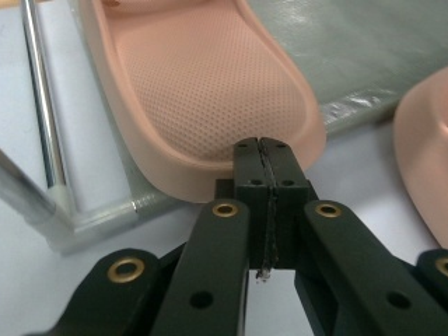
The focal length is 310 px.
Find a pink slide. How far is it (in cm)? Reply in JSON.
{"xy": [205, 84], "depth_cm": 14.7}
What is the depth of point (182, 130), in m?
0.133
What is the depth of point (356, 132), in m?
0.171
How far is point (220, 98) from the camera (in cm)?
14.1
